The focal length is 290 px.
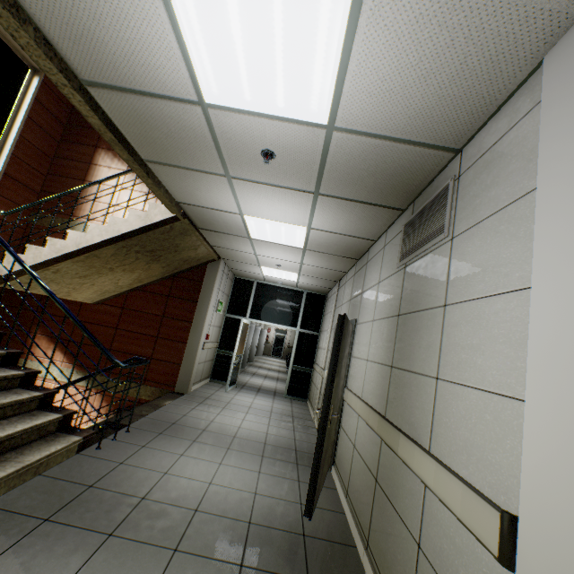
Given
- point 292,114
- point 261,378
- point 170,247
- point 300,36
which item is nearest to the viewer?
point 300,36

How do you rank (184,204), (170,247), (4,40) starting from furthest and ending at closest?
(4,40)
(170,247)
(184,204)

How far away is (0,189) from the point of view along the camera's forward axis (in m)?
6.50

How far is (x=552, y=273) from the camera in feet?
3.76

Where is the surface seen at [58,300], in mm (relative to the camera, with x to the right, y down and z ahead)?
(-2808, 171, 3531)

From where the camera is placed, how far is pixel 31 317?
6.89 metres

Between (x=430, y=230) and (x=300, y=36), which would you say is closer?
(x=300, y=36)

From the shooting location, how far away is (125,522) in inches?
90.3

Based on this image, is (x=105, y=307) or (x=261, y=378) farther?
(x=261, y=378)

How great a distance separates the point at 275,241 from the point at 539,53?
394cm

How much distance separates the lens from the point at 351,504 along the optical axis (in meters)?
3.01

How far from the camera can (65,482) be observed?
2617mm

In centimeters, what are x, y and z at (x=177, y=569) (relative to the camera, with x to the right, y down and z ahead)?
(-75, 193, 197)

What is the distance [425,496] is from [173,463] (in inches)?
111

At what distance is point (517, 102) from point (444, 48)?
1.76 feet

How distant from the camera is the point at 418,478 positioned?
1.85m

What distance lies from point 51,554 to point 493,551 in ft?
8.44

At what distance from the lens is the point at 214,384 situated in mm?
8273

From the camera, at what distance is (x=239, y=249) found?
6.07m

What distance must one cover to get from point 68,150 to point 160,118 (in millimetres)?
7387

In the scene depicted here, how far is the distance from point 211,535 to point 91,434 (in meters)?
1.91

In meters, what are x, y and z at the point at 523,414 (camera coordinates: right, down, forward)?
(0.97, 0.53, 1.18)
